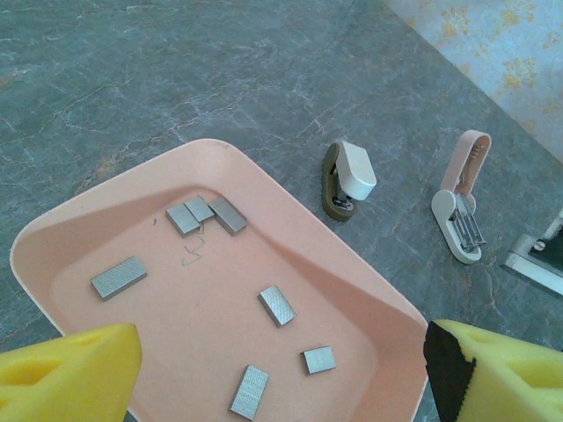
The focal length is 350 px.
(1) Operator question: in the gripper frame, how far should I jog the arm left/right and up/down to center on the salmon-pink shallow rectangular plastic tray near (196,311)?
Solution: Move the gripper 4.7 cm to the left and 6.2 cm down.
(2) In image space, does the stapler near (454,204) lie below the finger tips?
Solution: Nope.
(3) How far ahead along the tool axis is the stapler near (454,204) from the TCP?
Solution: 20.5 cm more.
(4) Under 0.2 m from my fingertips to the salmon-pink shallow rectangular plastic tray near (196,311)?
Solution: Yep.
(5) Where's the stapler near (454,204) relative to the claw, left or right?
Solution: Pretty sure it's right.
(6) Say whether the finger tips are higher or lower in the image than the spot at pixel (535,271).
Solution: In the image, the finger tips appear lower than the spot at pixel (535,271).
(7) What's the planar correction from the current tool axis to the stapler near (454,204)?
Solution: The in-plane displacement from the gripper axis to the stapler near (454,204) amounts to 14.9 cm to the right and 5.2 cm down.
